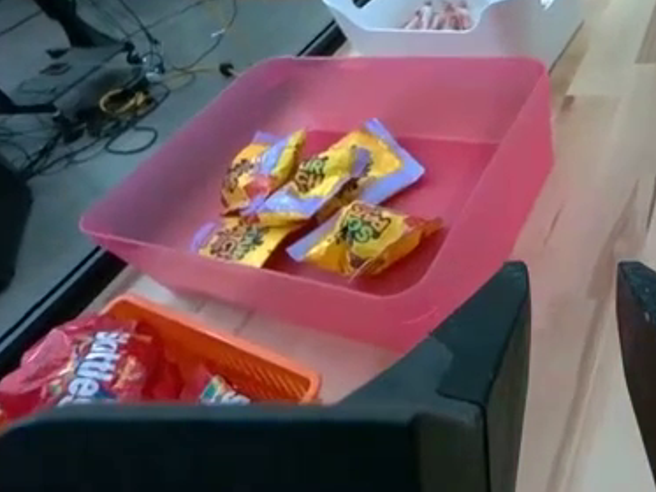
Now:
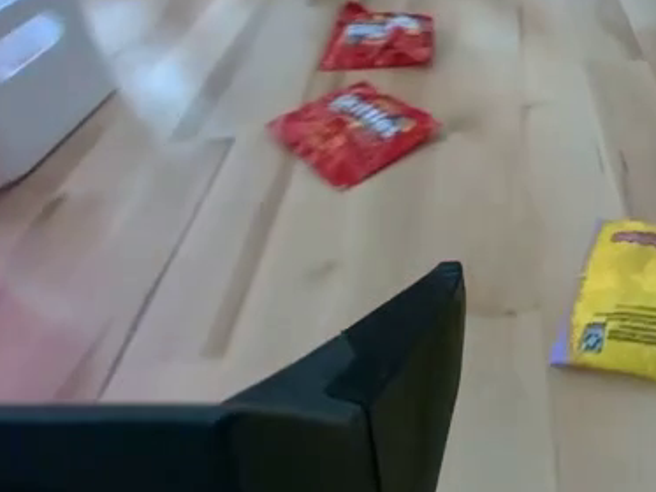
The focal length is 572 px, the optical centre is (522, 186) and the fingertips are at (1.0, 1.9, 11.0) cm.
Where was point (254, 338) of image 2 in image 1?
out of view
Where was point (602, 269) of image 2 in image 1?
out of view
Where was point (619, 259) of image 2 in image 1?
out of view
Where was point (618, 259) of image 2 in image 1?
out of view
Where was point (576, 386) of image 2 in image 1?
out of view
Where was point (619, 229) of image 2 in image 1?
out of view
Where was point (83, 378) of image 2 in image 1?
[631, 216]
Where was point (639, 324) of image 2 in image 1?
out of view
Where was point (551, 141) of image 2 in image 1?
out of view
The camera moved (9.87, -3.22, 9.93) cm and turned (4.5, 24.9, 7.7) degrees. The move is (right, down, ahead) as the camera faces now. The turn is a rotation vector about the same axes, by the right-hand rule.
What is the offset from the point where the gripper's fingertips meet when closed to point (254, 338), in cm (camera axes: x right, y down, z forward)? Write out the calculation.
Match in image 1: out of view, so can't triangulate
Depth by eye: about 23.9 cm
Right of the camera = (x - centre x) * depth / focal length = (254 - 522) * 23.9 / 572 = -11.2 cm
Down from the camera = (y - centre y) * depth / focal length = (338 - 186) * 23.9 / 572 = 6.4 cm
Offset = (right, down, depth) - fingertips = (-11.2, 6.4, 23.9) - (1.0, 1.9, 11.0) = (-12.2, 4.5, 12.9) cm
Between the fingers? no
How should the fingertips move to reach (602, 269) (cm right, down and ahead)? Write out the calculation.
Match in image 1: out of view, so can't triangulate
Depth by eye: about 24.1 cm
Right of the camera = (x - centre x) * depth / focal length = (602 - 522) * 24.1 / 572 = 3.4 cm
Down from the camera = (y - centre y) * depth / focal length = (269 - 186) * 24.1 / 572 = 3.5 cm
Offset = (right, down, depth) - fingertips = (3.4, 3.5, 24.1) - (1.0, 1.9, 11.0) = (2.4, 1.6, 13.1) cm
Between the fingers? no
